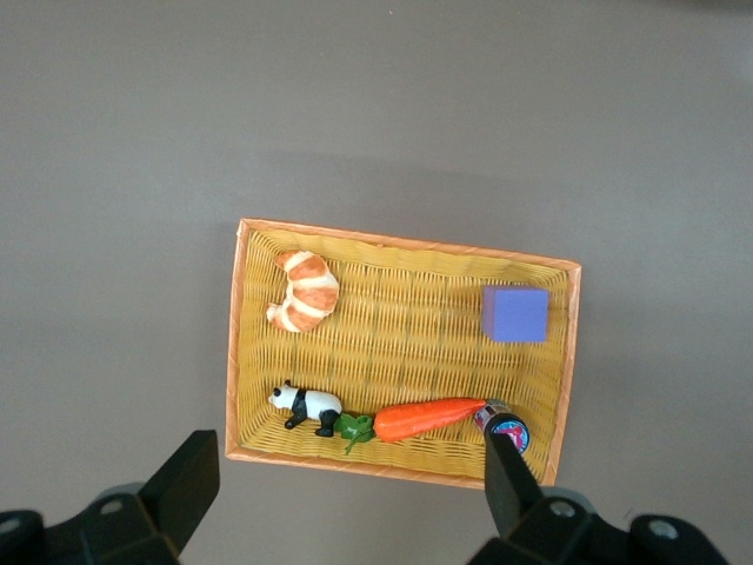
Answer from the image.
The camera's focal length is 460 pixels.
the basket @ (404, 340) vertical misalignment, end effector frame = down by 4.3 centimeters
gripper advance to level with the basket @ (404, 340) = 41.9 centimeters
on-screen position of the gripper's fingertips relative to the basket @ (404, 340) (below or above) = below
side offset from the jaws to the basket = right by 4.0 centimeters
